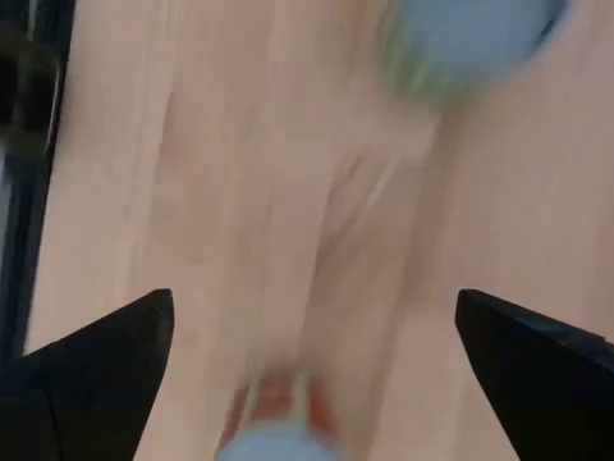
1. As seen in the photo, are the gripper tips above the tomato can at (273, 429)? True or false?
true
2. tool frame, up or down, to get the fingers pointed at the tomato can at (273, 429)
down
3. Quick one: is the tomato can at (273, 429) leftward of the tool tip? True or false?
true
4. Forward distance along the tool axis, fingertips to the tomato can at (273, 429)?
approximately 37 millimetres
